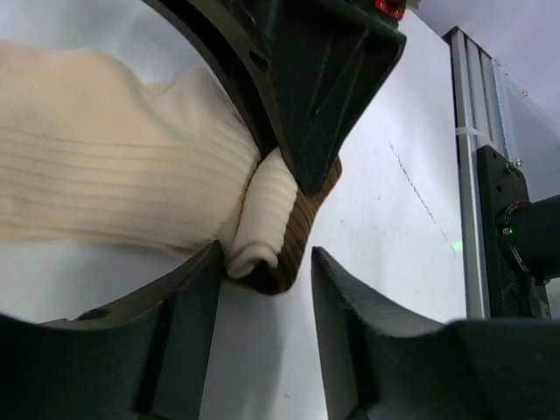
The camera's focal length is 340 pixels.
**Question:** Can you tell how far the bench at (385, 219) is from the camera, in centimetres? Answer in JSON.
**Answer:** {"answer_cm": 23}

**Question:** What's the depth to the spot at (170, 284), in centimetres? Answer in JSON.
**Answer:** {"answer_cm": 10}

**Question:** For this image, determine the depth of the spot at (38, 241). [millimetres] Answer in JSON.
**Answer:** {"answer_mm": 125}

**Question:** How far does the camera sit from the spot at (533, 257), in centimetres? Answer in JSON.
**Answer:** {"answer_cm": 26}

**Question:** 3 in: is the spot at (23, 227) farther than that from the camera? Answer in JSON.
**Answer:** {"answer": true}

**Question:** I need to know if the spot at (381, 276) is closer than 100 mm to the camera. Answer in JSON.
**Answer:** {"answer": false}

